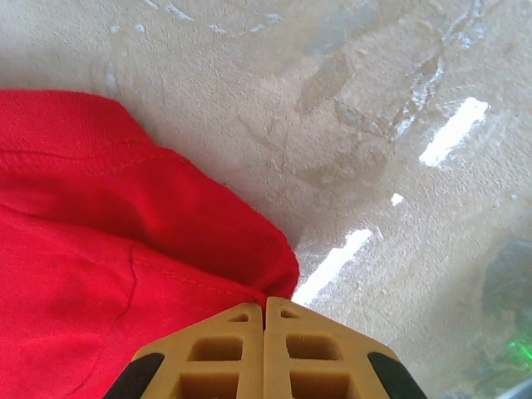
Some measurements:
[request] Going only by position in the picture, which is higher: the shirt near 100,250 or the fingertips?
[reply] the shirt near 100,250
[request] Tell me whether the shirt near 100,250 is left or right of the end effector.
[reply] left
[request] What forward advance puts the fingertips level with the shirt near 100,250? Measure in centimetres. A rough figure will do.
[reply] 2
